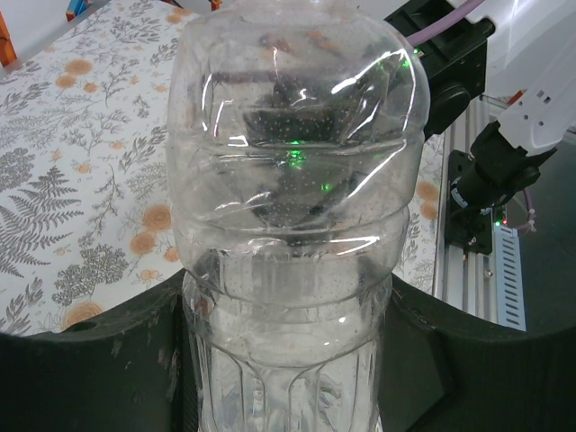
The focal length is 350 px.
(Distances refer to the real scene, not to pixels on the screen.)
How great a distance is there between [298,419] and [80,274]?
1.304ft

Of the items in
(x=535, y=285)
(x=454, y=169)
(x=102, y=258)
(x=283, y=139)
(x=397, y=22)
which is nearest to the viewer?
(x=283, y=139)

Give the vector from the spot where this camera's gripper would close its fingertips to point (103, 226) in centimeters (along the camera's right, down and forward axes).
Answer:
(-22.6, -0.7, 28.7)

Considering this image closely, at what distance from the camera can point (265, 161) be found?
0.223 feet

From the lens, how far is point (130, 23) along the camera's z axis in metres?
0.666

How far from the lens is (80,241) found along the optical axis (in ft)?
1.379

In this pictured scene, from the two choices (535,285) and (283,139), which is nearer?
(283,139)

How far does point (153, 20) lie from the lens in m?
0.685

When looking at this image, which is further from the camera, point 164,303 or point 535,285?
point 535,285

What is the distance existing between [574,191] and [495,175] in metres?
0.288

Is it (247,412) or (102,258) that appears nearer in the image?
(247,412)

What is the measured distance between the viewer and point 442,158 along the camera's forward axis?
2.018ft

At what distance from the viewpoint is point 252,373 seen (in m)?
0.077

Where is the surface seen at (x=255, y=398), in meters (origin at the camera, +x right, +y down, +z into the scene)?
(-0.007, 0.041, 0.079)

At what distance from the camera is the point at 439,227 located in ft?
1.743

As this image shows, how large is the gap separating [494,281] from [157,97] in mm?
586

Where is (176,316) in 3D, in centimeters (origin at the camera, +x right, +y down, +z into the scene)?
(-3.0, 2.8, 9.9)

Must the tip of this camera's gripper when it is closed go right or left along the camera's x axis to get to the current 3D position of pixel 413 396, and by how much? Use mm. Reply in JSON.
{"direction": "right", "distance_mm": 29}

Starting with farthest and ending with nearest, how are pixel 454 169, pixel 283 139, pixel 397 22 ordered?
pixel 454 169
pixel 397 22
pixel 283 139

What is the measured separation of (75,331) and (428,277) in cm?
47.7

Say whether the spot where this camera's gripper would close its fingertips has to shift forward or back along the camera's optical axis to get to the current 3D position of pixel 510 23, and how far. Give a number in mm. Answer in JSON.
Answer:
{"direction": "forward", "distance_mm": 69}

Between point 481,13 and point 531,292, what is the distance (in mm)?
428

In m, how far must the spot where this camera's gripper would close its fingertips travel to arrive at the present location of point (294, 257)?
0.082

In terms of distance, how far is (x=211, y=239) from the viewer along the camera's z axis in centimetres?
7.0

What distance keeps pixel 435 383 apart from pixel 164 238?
415 mm

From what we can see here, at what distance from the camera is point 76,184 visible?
46.0 cm

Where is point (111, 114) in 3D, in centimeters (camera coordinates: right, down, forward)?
(-26.5, -15.6, 53.5)
